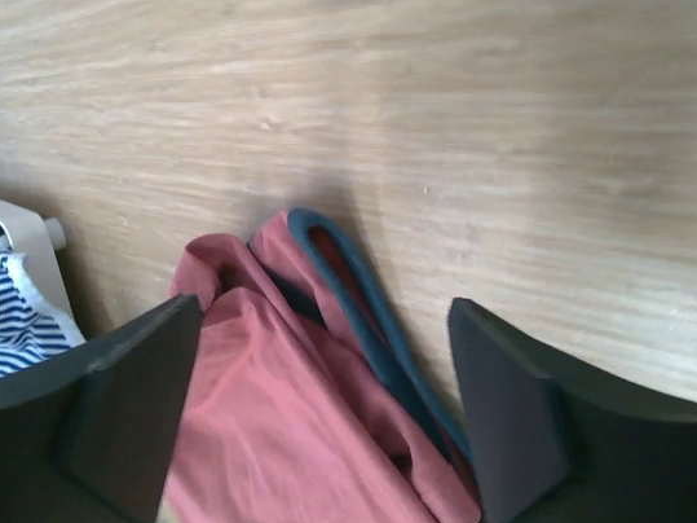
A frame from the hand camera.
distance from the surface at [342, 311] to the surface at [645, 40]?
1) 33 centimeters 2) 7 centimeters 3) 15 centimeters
3)
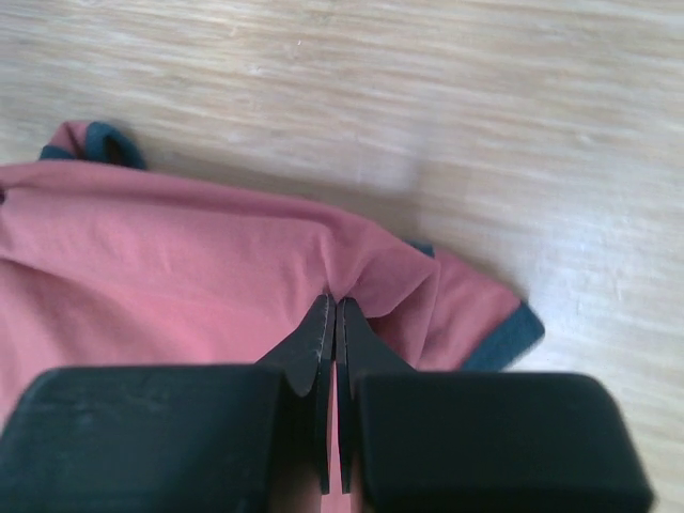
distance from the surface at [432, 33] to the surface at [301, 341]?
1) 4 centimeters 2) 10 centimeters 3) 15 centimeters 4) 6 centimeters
3)
